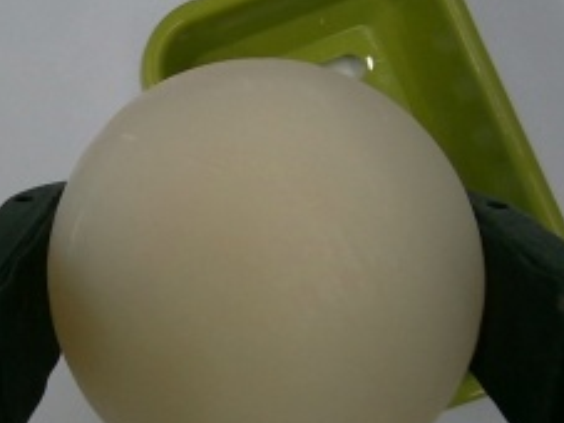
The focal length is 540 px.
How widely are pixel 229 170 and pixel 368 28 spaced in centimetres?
12.3

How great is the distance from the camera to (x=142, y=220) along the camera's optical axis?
72mm

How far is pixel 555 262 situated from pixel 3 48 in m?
0.186

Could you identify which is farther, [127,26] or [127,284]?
[127,26]

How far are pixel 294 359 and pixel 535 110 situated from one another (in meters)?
0.149

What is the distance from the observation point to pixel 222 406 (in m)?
0.075

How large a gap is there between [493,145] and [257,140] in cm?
10.4

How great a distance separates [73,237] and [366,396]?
4.6cm

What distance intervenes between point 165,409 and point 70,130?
13.5cm

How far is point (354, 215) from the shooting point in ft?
0.244

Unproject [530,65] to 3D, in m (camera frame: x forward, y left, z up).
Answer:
(0.189, -0.081, 0.048)

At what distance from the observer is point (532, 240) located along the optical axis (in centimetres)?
8.3

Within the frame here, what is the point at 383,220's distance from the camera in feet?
0.249

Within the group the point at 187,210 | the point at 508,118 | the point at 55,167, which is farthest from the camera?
the point at 55,167

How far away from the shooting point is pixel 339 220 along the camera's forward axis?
7.4 cm

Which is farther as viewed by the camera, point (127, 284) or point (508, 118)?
point (508, 118)

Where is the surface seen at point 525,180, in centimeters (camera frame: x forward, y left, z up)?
(15.3, -6.3, 0.9)

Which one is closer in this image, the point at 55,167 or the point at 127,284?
the point at 127,284

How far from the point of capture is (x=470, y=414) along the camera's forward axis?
0.601 ft

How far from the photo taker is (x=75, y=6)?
0.607 ft

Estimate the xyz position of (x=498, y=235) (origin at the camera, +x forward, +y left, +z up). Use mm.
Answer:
(85, -31, -3)

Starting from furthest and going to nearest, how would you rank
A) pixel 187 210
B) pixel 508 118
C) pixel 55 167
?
pixel 55 167 > pixel 508 118 > pixel 187 210

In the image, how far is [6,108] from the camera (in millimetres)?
182
